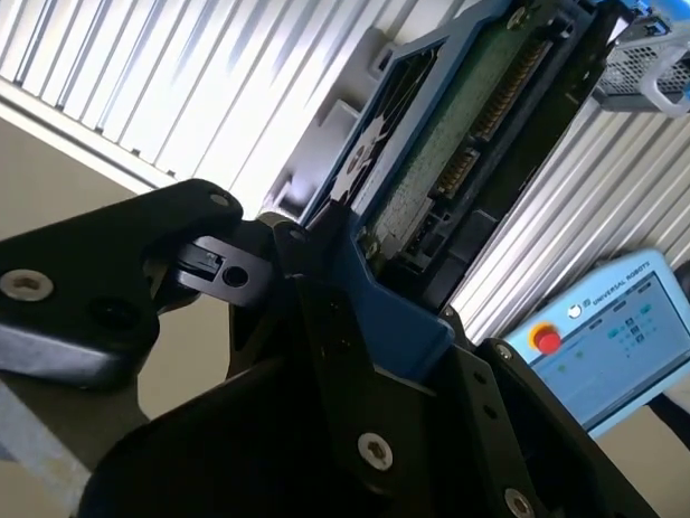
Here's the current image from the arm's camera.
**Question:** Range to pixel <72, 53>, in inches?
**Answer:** I'd estimate 17.1 in.

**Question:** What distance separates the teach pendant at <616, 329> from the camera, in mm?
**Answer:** Roughly 549 mm.

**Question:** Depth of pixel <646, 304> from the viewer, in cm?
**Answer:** That's 54.3 cm.

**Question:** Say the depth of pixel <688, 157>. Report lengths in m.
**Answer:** 0.506 m.

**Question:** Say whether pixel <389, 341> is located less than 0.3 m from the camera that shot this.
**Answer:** Yes

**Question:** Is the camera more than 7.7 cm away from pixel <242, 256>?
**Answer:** Yes

